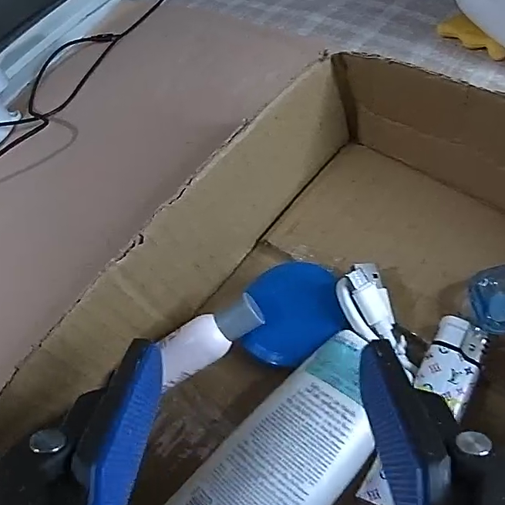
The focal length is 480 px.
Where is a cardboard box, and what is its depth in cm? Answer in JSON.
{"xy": [417, 173], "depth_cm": 24.1}
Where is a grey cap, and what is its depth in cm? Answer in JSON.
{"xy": [237, 319], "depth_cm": 19.6}
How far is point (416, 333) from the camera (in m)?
0.195
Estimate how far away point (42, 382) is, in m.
0.180
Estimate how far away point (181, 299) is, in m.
0.224
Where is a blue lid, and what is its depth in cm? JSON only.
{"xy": [297, 298], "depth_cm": 20.6}
